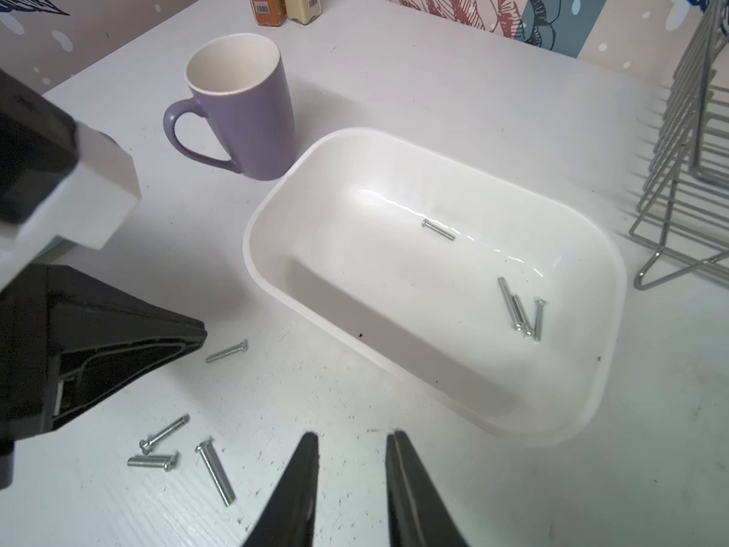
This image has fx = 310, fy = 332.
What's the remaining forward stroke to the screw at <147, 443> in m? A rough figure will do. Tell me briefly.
Around 0.08 m forward.
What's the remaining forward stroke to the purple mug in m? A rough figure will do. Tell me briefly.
Around 0.27 m forward.
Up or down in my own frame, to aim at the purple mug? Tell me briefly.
Up, in the camera frame.
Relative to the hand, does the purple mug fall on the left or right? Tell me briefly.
Left!
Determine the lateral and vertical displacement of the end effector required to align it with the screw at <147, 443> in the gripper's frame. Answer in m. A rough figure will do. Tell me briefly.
It's 0.15 m to the left and 0.12 m down.
